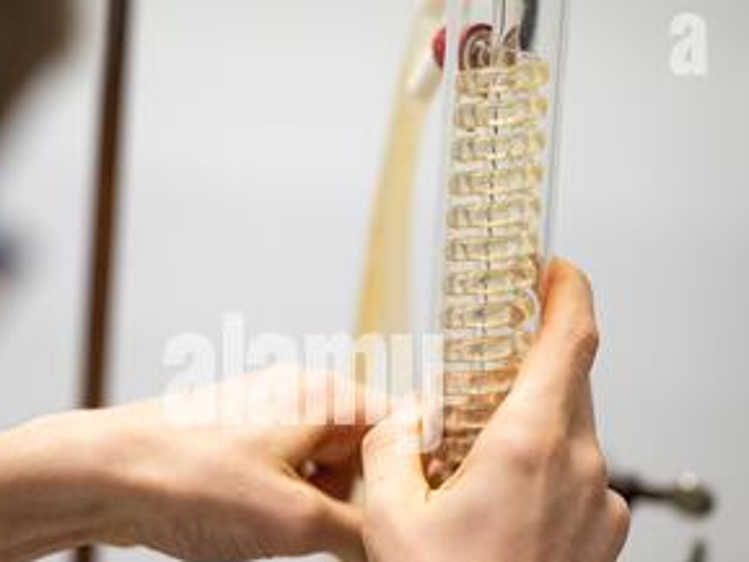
[request] How far does the camera sit from the coiled glass spiral, in centimetres?
[reply] 72.7
[request] The surface at [379, 498] — depth, in centimetres?
[reply] 70.7
[request] Guess how far the surface at [540, 317] is from the lens. (Unit: centimetres)
[reply] 72.3
[request] Calculate the distance from the surface at [633, 418] to the coiled glass spiral near [493, 239]. (Unit: centimetres)
[reply] 38.3
[request] Is the surface at [633, 418] less than 250 centimetres from the camera?
[reply] Yes.
[request] The surface at [672, 400] is how far from the camera, in centimetres?
[reply] 108.6
[request] Kindly provide the distance between the surface at [540, 317] and the surface at [379, 498]. (Unit: centimetres)
[reply] 8.1
